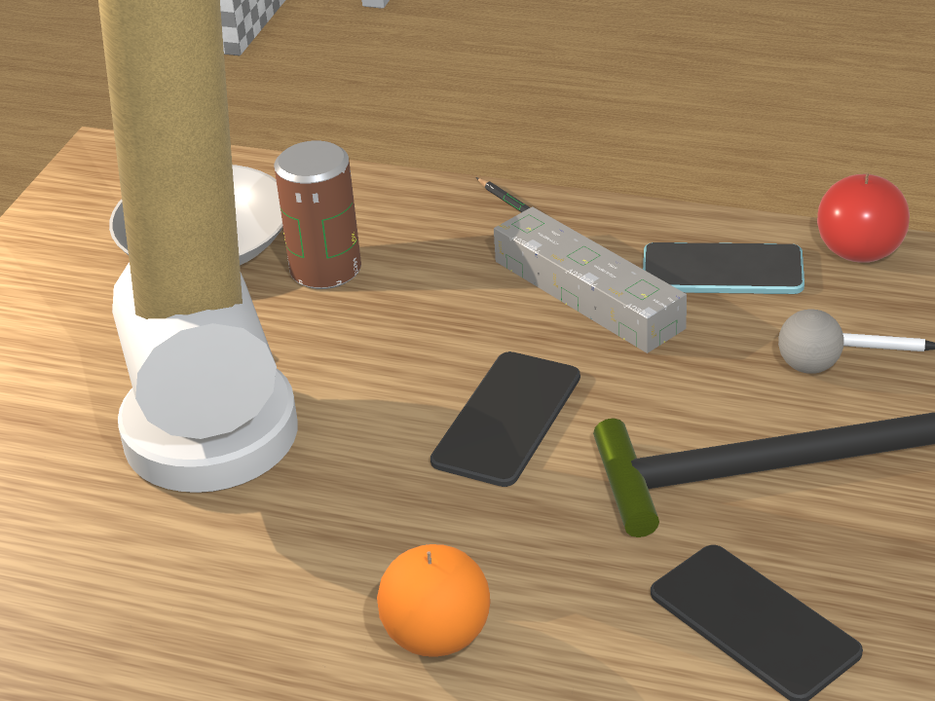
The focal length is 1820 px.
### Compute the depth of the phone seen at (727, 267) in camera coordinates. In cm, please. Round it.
around 163cm

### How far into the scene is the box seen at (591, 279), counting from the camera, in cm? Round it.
around 157cm

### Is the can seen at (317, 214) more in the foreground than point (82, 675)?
nope

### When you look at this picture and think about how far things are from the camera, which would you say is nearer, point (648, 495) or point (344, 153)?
point (648, 495)

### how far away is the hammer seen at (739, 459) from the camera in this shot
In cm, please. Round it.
around 141cm

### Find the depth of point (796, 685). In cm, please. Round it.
around 124cm

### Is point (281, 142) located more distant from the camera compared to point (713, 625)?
yep

